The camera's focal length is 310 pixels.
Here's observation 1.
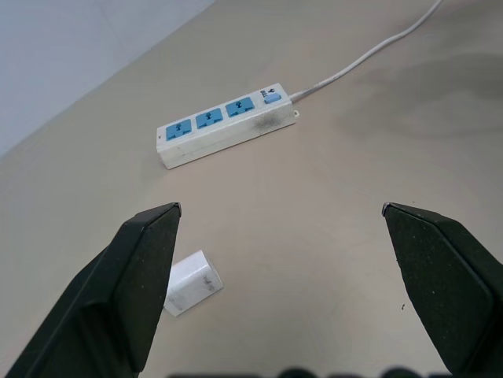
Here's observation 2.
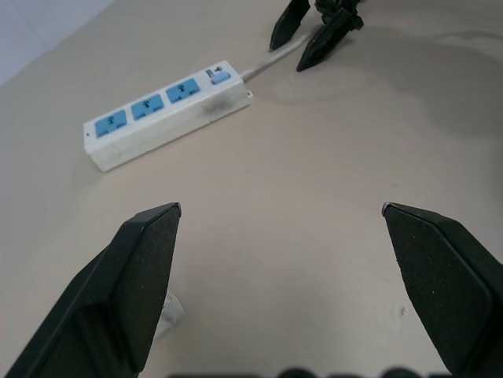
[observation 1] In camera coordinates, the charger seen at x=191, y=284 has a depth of 24.8 centimetres.
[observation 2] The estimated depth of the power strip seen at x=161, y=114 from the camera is 32.1 centimetres.
